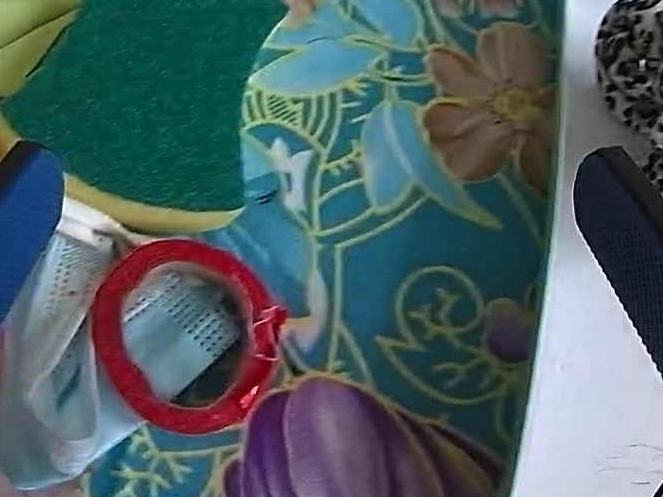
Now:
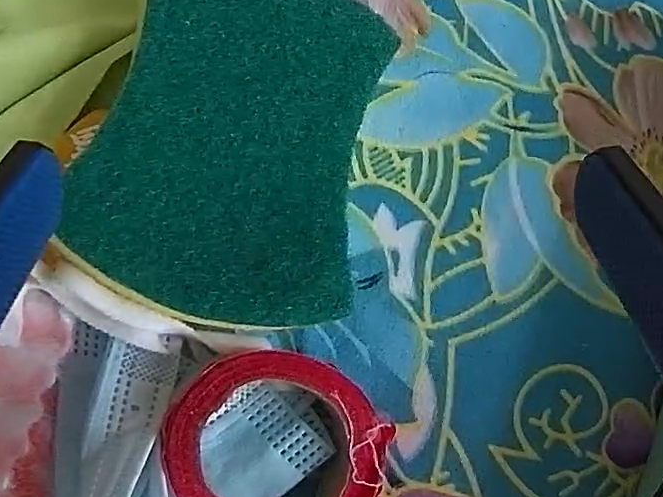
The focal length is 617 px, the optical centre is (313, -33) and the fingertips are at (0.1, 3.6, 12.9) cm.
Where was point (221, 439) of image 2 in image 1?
[145, 329]
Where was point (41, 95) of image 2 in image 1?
[6, 51]
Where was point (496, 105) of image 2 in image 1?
[374, 62]
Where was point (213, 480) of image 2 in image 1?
[138, 363]
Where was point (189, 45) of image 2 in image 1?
[118, 0]
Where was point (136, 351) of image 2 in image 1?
[74, 245]
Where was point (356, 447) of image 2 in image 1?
[255, 325]
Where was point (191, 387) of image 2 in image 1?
[115, 272]
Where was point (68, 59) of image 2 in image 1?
[27, 24]
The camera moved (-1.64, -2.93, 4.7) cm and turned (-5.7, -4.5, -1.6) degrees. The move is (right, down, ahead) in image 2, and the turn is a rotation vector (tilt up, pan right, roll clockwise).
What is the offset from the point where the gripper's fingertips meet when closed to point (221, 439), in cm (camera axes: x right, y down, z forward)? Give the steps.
Same point in image 1: (145, 329)
Lens distortion: too large to triangulate
Depth: about 11.9 cm
Right of the camera: about -2.3 cm
Down from the camera: about 11.8 cm
Offset = (right, down, depth) - fingertips = (-2.3, 11.8, 11.9) - (0.1, 3.6, 12.9) = (-2.4, 8.2, -1.0) cm
Would the fingertips close on that exact spot? no
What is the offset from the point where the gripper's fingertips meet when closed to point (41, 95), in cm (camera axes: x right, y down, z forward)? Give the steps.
Same point in image 1: (6, 51)
Lens distortion: significant, but it mostly cancels in the depth
Corrected for the turn = (6, 51) rotated by (5.7, 4.5, 1.6) degrees = (65, -20)
Parallax in y = -20 - 95 = -115 px
Pixels from centre = -20 - (-33) = 13 px
Depth = (focal length * move down - pixels from centre * move ahead) / parallax = (617 * (-2.93) - 13 * 4.7) / (-115) = (-1807.81 - 61.1) / (-115) = -1868.91 / (-115) = 16.3 cm
Right of the camera: about -7.8 cm
Down from the camera: about 3.7 cm
Offset = (right, down, depth) - fingertips = (-7.8, 3.7, 16.3) - (0.1, 3.6, 12.9) = (-7.9, 0.1, 3.4) cm
Would the fingertips close on that exact spot? no
